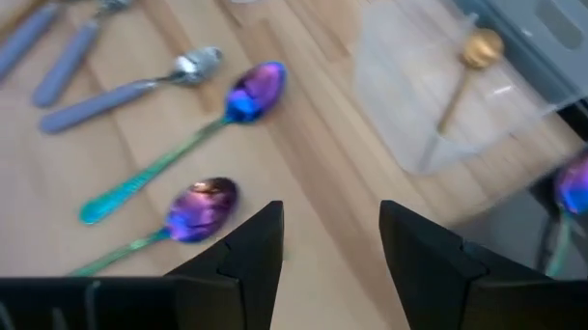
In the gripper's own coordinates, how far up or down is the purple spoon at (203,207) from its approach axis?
Down 2.4 inches
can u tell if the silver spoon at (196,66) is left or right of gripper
Left
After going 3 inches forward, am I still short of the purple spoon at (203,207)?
Yes
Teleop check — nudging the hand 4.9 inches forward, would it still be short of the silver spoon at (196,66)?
Yes
